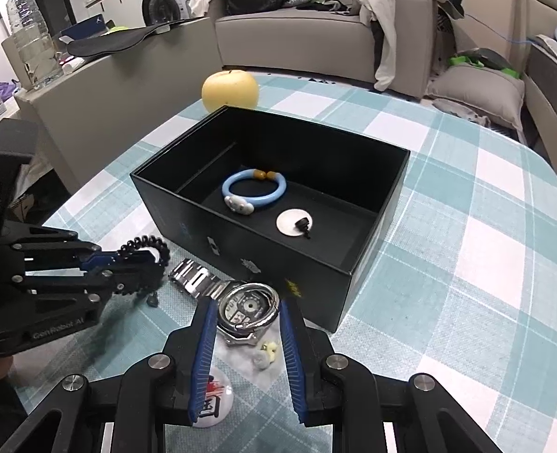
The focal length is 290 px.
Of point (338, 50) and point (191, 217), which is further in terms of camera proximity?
point (338, 50)

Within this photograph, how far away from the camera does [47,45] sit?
0.284 m

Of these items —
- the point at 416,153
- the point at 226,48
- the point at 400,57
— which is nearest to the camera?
the point at 416,153

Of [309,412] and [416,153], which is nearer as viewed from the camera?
[309,412]

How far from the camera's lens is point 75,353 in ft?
0.560

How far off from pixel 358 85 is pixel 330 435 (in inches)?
55.06

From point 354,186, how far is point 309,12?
54.05 inches

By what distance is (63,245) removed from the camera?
0.165 meters

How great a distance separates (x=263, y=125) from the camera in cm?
24.6

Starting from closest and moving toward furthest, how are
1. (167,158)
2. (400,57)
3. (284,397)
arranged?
(284,397) < (167,158) < (400,57)

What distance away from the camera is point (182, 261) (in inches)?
8.94

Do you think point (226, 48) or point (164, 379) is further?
point (226, 48)

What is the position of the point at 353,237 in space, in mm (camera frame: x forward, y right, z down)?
(229, 61, 9)

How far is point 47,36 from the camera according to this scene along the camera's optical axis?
277 mm

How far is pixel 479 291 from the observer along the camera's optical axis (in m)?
0.185

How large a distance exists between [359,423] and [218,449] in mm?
126

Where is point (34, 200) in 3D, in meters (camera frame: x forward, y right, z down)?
(0.827, -0.933, -0.104)

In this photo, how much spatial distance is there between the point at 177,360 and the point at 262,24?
1.545 m

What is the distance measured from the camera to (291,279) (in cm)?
16.1

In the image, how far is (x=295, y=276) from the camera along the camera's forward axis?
156 mm

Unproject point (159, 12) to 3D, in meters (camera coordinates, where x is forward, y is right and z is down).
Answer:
(1.592, -0.835, -1.608)

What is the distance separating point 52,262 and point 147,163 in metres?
0.105

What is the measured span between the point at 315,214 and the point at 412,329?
0.406ft
